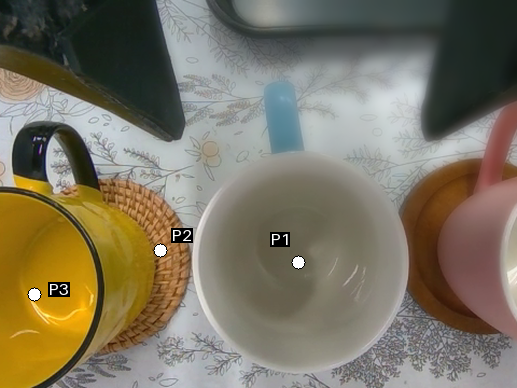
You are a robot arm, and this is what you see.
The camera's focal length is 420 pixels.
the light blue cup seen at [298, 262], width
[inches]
3.1 inches.

